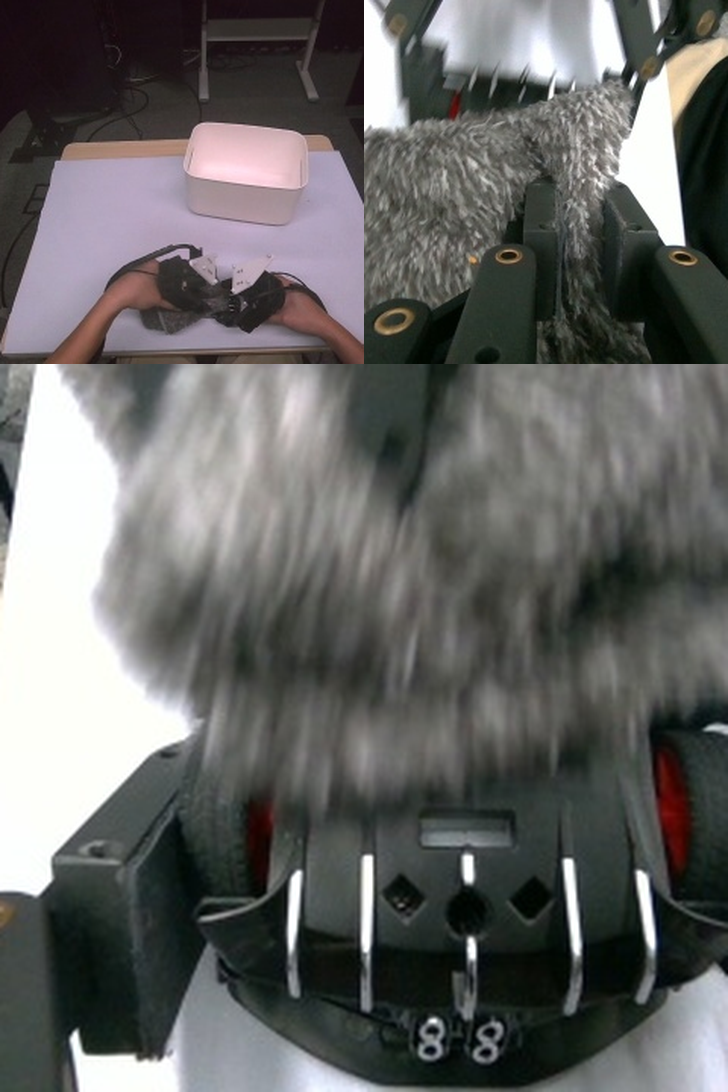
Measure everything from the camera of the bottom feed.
The z-distance from the camera to the cloth at (469, 559) is 7 centimetres.
The segment joining the spot at (23, 610) and the cloth at (469, 559) has a length of 10 centimetres.
The distance from the camera to the spot at (593, 805) is 7 centimetres.
The spot at (37, 626) is at a depth of 13 centimetres.
Seen from the camera, the spot at (335, 486) lies at a depth of 7 centimetres.
The photo places the spot at (71, 583) at a depth of 13 centimetres.
